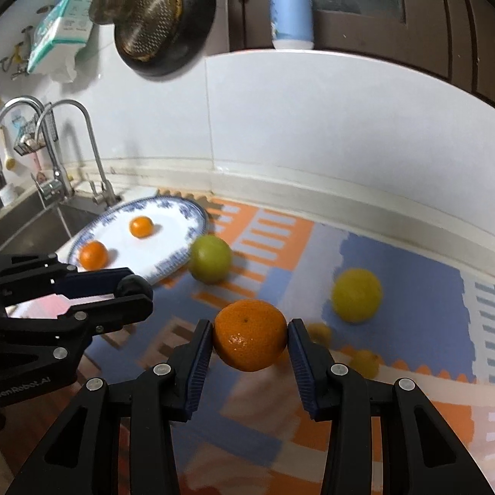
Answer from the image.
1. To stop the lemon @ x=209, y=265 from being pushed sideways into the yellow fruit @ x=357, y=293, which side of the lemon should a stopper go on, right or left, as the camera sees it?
right
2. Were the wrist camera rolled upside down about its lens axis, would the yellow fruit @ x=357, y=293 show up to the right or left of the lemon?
left
